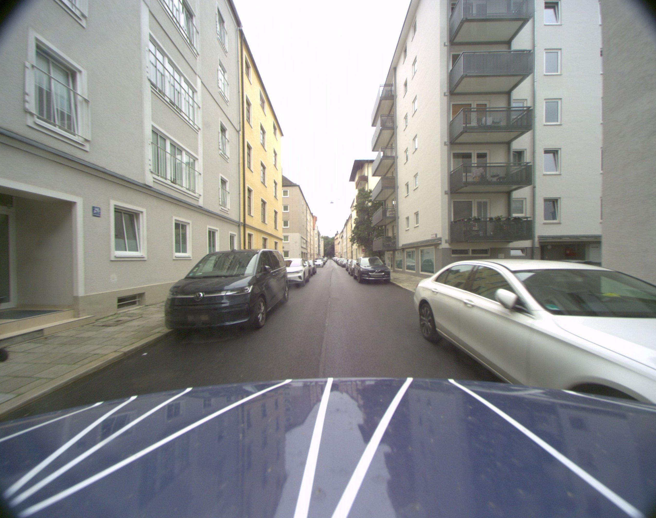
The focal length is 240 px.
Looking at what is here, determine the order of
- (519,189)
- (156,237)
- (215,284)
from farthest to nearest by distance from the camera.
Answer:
(519,189) → (156,237) → (215,284)

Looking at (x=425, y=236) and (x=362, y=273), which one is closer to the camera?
(x=362, y=273)

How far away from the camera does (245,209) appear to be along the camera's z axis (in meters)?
15.8

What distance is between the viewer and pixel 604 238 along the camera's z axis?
5129 millimetres

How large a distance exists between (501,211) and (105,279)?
56.5 feet

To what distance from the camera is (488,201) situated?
1314 centimetres

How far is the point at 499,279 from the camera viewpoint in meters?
2.80

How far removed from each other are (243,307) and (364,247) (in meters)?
39.6

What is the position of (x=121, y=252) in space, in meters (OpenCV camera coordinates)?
(-5.85, -0.18, 6.74)

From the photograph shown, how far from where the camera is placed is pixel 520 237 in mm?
11674

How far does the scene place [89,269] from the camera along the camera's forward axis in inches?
225

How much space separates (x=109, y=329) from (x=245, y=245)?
1035 centimetres

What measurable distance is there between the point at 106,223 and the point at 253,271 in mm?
3805

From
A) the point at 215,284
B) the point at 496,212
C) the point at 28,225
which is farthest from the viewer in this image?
the point at 496,212

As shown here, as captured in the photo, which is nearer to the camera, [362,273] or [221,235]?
[221,235]

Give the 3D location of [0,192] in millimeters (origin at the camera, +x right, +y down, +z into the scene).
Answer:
(-5721, -1161, 4187)

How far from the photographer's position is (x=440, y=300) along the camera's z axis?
3.74 metres

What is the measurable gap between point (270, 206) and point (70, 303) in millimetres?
18346

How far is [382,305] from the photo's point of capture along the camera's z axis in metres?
8.01

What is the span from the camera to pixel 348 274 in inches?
904

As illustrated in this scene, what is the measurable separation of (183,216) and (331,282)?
9.21m

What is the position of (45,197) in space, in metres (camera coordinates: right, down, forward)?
(-5.75, -1.25, 4.85)

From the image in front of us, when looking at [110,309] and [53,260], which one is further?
[110,309]
